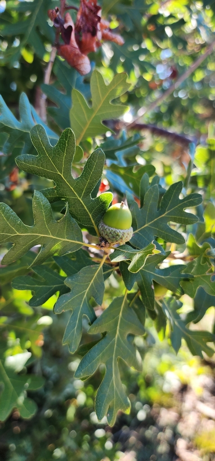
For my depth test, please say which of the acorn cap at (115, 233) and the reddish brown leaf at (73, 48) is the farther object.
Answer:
The reddish brown leaf
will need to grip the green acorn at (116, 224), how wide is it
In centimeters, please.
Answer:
1.8 centimeters
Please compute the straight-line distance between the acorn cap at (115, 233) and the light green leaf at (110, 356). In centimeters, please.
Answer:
7.4 centimeters
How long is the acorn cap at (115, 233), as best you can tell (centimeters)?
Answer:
1.9 centimeters
